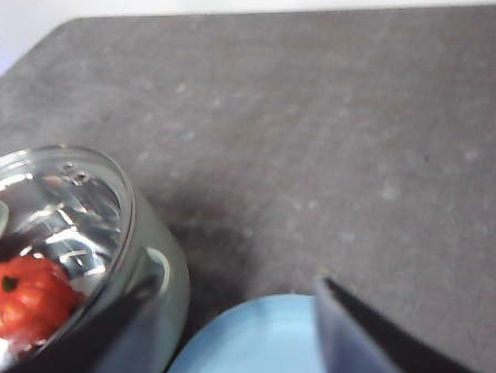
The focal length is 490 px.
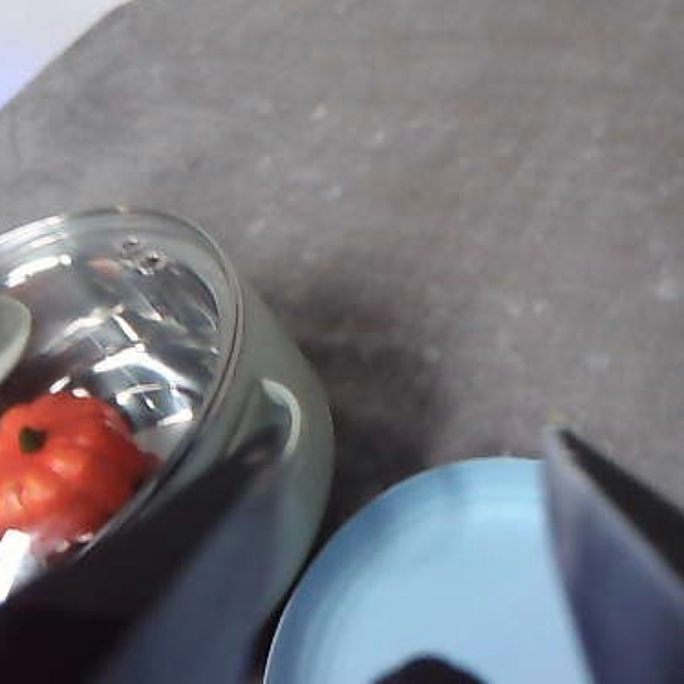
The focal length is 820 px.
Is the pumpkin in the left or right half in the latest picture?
Left.
